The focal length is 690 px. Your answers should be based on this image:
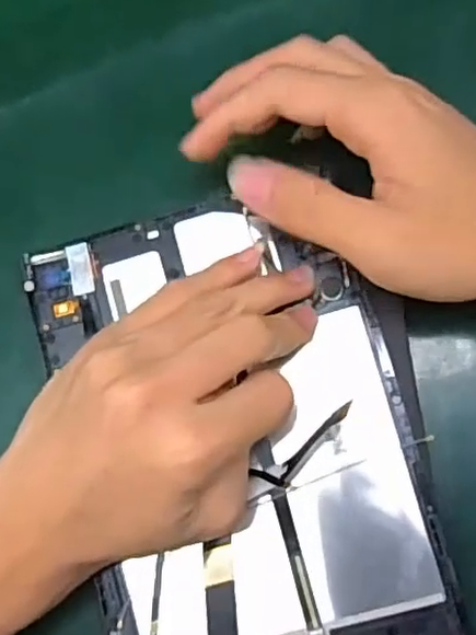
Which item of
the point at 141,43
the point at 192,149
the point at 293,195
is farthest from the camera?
the point at 141,43

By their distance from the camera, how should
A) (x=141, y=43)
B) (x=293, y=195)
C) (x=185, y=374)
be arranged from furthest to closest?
(x=141, y=43), (x=293, y=195), (x=185, y=374)

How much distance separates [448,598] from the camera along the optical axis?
10.98 inches

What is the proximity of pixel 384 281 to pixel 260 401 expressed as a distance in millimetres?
68

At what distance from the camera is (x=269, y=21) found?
1.221 feet

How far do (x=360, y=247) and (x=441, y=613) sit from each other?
0.504 ft

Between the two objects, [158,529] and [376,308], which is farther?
[376,308]

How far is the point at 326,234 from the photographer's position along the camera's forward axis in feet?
0.88

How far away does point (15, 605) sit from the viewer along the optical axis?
0.26 meters

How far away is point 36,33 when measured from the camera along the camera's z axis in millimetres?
362

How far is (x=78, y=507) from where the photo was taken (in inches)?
9.96

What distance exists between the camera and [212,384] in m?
0.25

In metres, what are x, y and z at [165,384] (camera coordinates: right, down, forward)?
(-0.025, 0.023, 0.237)

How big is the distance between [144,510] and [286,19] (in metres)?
0.27

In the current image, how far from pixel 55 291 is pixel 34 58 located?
0.13 m

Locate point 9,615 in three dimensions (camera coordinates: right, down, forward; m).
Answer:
(-0.090, 0.117, 0.261)

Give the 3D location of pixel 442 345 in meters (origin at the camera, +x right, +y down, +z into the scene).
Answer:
(0.095, 0.013, 0.323)

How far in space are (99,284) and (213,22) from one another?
15.2 cm

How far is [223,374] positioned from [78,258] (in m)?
0.11

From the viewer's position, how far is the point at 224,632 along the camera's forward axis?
28.7 cm

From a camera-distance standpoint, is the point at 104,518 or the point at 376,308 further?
the point at 376,308

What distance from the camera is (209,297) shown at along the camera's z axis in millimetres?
277

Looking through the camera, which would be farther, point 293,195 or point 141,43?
point 141,43
